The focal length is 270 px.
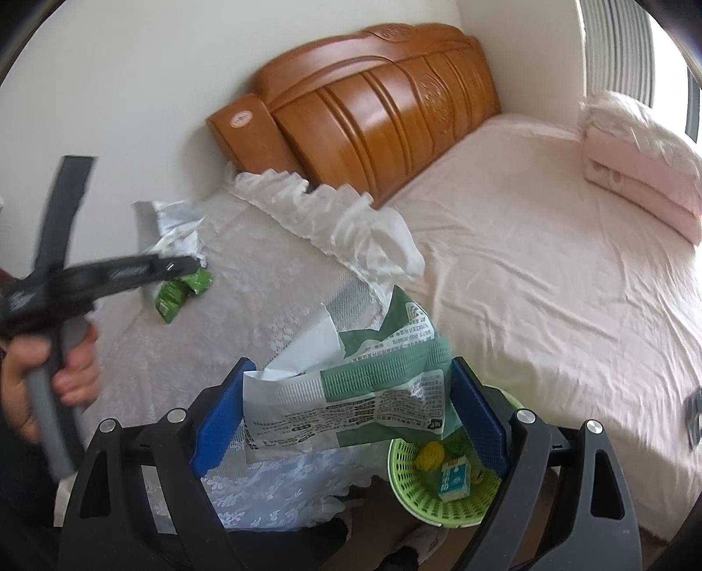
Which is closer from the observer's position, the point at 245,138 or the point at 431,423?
the point at 431,423

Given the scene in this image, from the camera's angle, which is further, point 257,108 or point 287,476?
point 257,108

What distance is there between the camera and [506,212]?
27.40 inches

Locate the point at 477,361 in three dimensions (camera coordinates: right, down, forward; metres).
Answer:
(0.260, 0.149, 0.500)

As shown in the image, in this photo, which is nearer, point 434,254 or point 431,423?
point 431,423

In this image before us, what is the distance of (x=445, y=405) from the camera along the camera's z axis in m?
0.100

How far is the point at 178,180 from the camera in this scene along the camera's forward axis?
57.6cm

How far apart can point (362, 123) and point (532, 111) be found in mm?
1194

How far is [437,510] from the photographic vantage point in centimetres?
35.9

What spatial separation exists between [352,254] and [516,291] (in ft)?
1.487

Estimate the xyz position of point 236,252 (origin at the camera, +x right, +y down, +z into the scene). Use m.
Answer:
(-0.178, -0.058, 0.394)

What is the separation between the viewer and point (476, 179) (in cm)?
82.4

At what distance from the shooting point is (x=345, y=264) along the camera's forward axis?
30.1 cm

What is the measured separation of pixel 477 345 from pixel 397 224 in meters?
0.348

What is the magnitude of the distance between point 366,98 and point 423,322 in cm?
82.2

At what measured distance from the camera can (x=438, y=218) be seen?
2.462 feet

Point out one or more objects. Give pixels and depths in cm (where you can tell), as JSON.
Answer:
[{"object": "green basket", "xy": [408, 488]}, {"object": "small blue-white box", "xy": [454, 479], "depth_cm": 46.2}, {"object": "pink sheet", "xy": [527, 264], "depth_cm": 57.5}, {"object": "wooden headboard", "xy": [377, 106], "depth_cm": 70.2}, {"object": "green-and-white printed wrapper", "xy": [373, 387], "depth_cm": 9.7}]

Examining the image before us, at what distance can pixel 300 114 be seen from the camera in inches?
23.50
